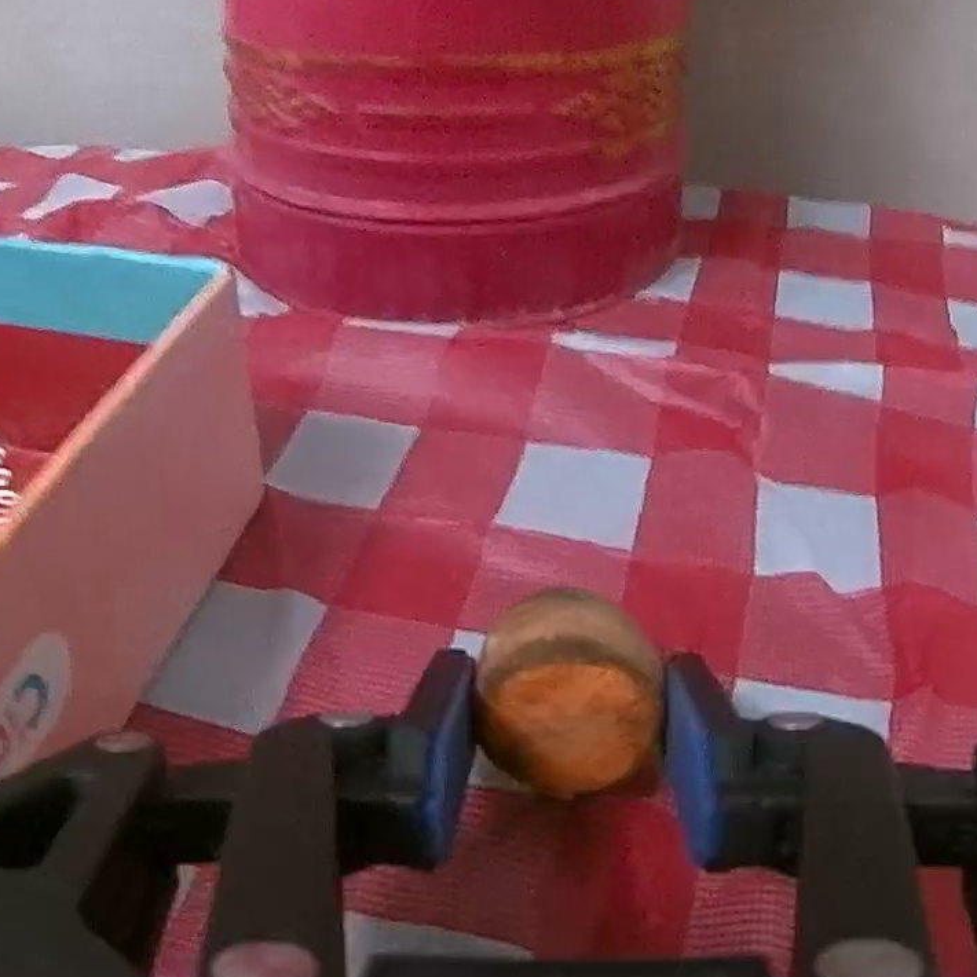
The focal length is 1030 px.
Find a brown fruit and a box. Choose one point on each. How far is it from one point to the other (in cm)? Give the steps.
Brown fruit: at (570, 670), depth ≈ 12.5 cm
Box: at (19, 428), depth ≈ 22.6 cm
Offset in the image plane ≈ 13.8 cm
Depth offset = 22.6 - 12.5 = 10.1 cm
Straight-line distance = sqrt(offset in the image plane^2 + depth offset^2) = sqrt(13.8^2 + 10.1^2) = 17.1 cm
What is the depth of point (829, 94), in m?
0.380
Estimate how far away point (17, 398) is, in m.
0.221
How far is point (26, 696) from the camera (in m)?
0.134
